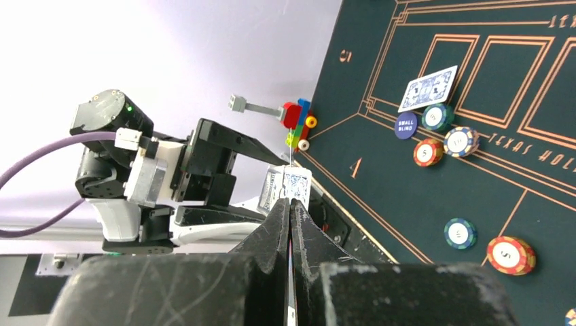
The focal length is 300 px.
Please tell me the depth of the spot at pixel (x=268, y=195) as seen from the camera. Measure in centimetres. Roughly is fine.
Close to 37 cm.
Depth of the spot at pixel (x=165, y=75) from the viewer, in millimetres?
The depth is 699 mm.
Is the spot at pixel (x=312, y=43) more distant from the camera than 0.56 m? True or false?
True
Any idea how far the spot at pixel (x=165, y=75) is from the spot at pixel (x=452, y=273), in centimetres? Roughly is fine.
Best guess: 78 cm.
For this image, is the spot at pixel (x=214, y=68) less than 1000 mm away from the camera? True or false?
True
